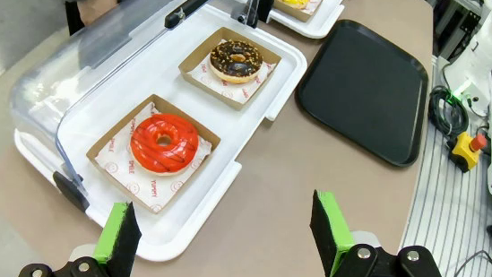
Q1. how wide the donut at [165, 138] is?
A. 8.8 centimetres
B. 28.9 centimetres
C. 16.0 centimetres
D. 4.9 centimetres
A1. A

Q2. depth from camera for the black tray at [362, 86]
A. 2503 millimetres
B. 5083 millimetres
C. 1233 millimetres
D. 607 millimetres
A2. D

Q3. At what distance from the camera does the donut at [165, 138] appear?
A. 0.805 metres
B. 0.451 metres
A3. B

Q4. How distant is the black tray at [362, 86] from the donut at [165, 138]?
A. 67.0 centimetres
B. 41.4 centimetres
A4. B

